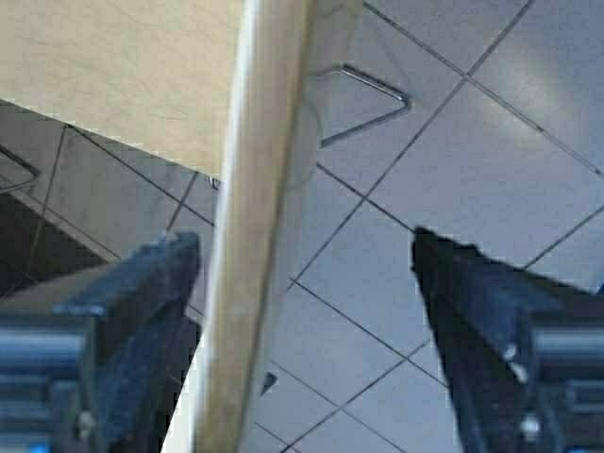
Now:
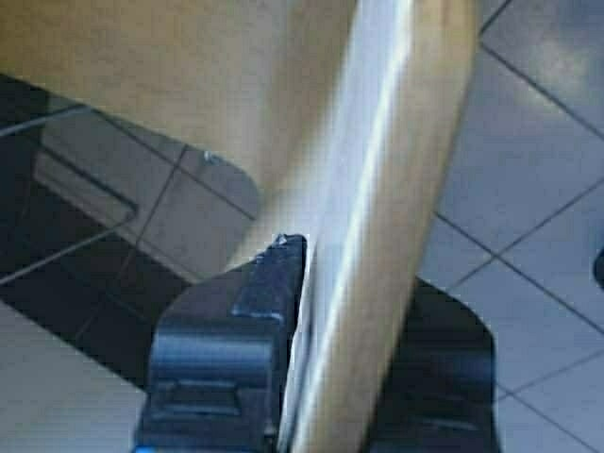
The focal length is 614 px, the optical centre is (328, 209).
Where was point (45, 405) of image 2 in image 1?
out of view
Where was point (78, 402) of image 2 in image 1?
out of view
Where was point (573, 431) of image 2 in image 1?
out of view
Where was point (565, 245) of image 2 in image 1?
out of view
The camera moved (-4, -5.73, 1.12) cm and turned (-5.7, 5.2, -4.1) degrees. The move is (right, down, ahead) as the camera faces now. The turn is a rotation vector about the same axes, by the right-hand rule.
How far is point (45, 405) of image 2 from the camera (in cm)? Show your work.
Match in image 1: out of view, so can't triangulate
Depth ≈ 149.1 cm
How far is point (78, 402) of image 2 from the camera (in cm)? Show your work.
Match in image 1: out of view, so can't triangulate
Depth ≈ 158.3 cm
